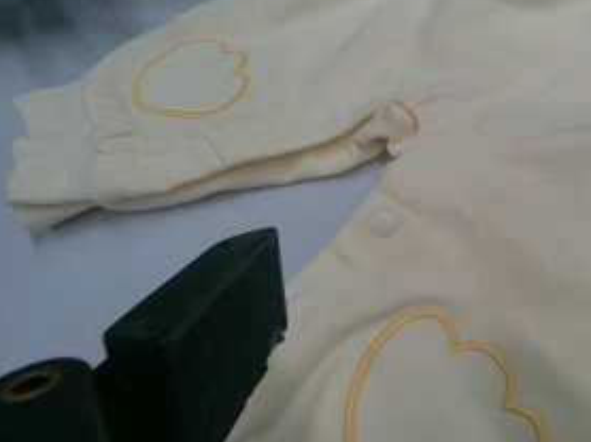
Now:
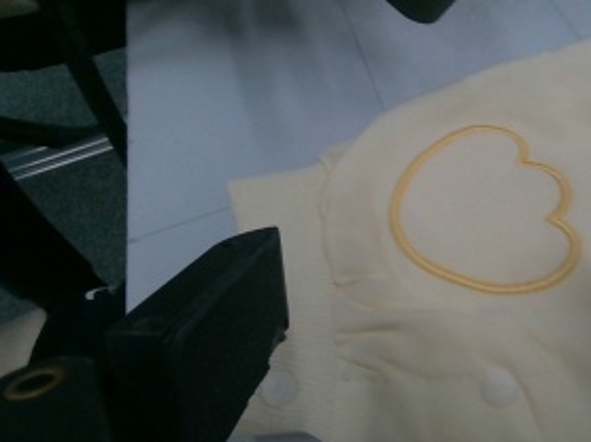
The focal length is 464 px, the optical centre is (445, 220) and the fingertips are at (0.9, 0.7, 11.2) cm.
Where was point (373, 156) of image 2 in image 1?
[119, 66]
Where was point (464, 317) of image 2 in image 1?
[177, 126]
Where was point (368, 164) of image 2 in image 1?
[116, 71]
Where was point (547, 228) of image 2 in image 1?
[232, 77]
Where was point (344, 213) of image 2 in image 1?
[96, 91]
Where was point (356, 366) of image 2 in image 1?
[104, 154]
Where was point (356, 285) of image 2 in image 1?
[107, 126]
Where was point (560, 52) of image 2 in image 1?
out of view
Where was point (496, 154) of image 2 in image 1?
[205, 52]
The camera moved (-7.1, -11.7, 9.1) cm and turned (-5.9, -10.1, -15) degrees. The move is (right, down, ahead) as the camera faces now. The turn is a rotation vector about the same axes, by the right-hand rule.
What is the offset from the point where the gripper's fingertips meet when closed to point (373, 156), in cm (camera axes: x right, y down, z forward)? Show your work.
In image 1: (119, 66)
Lens distortion: small
With the camera's turn undone = (119, 66) rotated by (5.9, 10.1, 15) degrees = (269, -38)
Parallax in y = -38 − 156 = -194 px
Pixels from centre = -38 − 220 = -258 px
Depth = (focal length × move down − pixels from centre × move ahead) / parallax = (464 × (-11.7) − (-258) × 9.1) / (-194) = (-5428.8 − (-2347.8)) / (-194) = -3081 / (-194) = 15.9 cm
Right of the camera = (x − centre x) × depth / focal length = (373 − 445) × 15.9 / 464 = -2.5 cm
Down from the camera = (y − centre y) × depth / focal length = (156 − 220) × 15.9 / 464 = -2.2 cm
From the fingertips = (right, down, depth) − fingertips = (-2.5, -2.2, 15.9) − (0.9, 0.7, 11.2) = (-3.4, -2.9, 4.7) cm
Would closing now pinch that exact spot? no
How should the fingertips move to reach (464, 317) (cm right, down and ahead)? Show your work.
In image 1: (177, 126)
Lens distortion: small
With the camera's turn undone = (177, 126) rotated by (5.9, 10.1, 15) degrees = (306, 31)
Parallax in y = 31 − 317 = -286 px
Pixels from centre = 31 − 220 = -189 px
Depth = (focal length × move down − pixels from centre × move ahead) / parallax = (464 × (-11.7) − (-189) × 9.1) / (-286) = (-5428.8 − (-1719.9)) / (-286) = -3708.9 / (-286) = 13.0 cm
Right of the camera = (x − centre x) × depth / focal length = (464 − 445) × 13.0 / 464 = 0.5 cm
Down from the camera = (y − centre y) × depth / focal length = (317 − 220) × 13.0 / 464 = 2.7 cm
From the fingertips = (right, down, depth) − fingertips = (0.5, 2.7, 13.0) − (0.9, 0.7, 11.2) = (-0.4, 2.0, 1.8) cm
Would closing now pinch that exact spot? no
